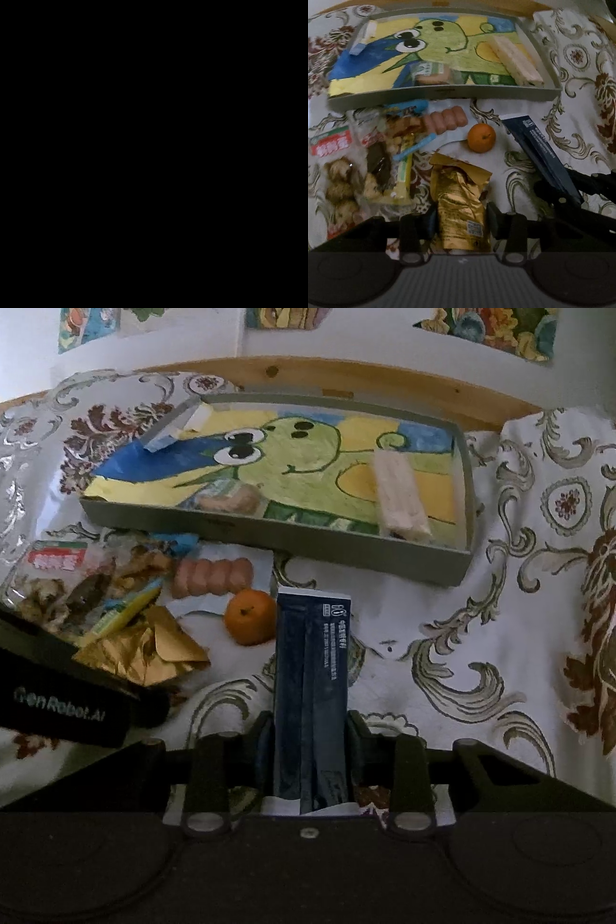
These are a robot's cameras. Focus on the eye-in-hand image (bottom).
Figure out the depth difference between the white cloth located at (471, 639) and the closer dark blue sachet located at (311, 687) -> 0.086 m
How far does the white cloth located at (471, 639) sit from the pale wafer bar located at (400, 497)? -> 0.119 m
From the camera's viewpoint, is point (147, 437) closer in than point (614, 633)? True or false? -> False
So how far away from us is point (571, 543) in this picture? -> 0.233 m
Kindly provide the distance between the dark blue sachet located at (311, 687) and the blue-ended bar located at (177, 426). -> 0.393 m
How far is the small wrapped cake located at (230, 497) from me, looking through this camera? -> 0.262 m
